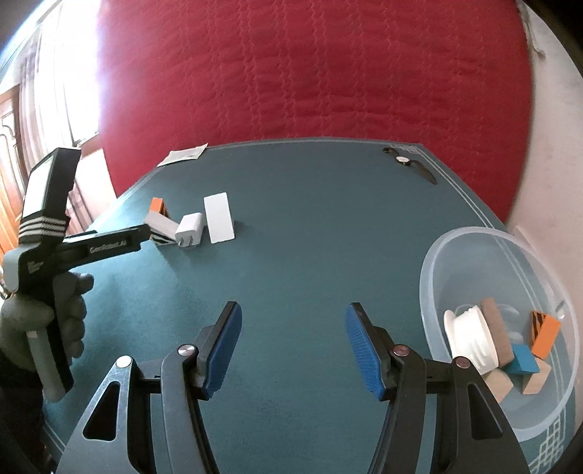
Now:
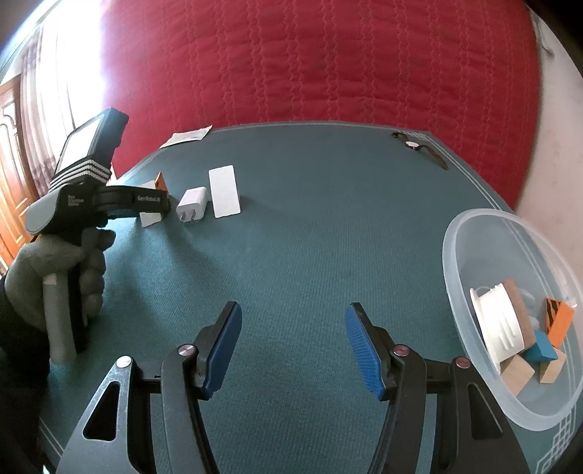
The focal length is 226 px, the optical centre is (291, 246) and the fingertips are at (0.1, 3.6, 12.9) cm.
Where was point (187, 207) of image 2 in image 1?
[185, 234]
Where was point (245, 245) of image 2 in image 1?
[238, 271]
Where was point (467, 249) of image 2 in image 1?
[449, 269]
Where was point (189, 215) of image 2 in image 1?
[187, 241]
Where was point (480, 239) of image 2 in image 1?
[464, 257]
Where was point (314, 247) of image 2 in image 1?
[301, 271]
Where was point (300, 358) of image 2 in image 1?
[290, 370]
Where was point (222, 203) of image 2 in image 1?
[217, 229]
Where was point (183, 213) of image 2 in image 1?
[181, 239]
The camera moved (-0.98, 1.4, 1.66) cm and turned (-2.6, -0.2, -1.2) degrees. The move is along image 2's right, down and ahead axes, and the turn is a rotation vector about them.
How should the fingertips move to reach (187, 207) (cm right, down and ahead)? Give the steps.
Match in image 1: (185, 234)
Lens distortion: too large to triangulate
Depth ≈ 22.4 cm
Right of the camera ≈ -11.3 cm
Down from the camera ≈ -4.2 cm
From the fingertips = (right, down, depth) − fingertips = (-11.3, -4.2, 22.4) − (0.1, 3.6, 12.9) = (-11.4, -7.8, 9.5) cm
If I closed now, would that point be between the fingertips? no
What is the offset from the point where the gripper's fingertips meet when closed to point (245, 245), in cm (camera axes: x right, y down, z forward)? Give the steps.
Match in image 1: (238, 271)
Lens distortion: small
With the camera's turn undone = (238, 271) rotated by (2.6, 0.2, 1.2) degrees = (239, 260)
Shift in y = 260 − 245 = 15 px
Pixels from centre = 260 − 246 = 14 px
Depth = (focal length × move down − pixels from centre × move ahead) / shift = (226 × 1.4 − 14 × 1.66) / 15 = (316.4 − 23.24) / 15 = 293.16 / 15 = 19.5 cm
Right of the camera ≈ -4.1 cm
Down from the camera ≈ 0.0 cm
From the fingertips = (right, down, depth) − fingertips = (-4.1, 0.0, 19.5) − (0.1, 3.6, 12.9) = (-4.2, -3.6, 6.6) cm
If I closed now, would that point be between the fingertips? no
